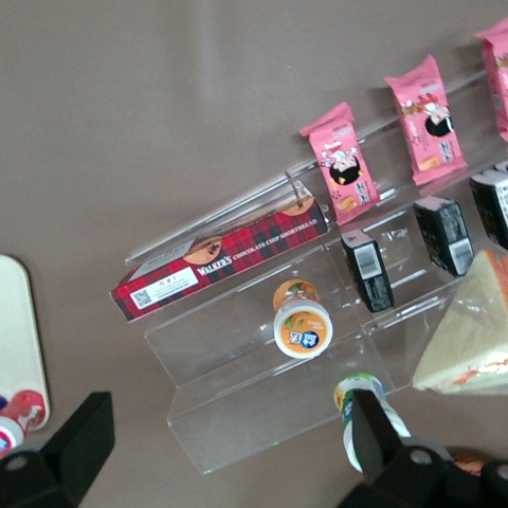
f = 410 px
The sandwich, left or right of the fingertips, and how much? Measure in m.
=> Right: 0.187 m
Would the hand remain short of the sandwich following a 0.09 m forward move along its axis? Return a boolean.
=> True
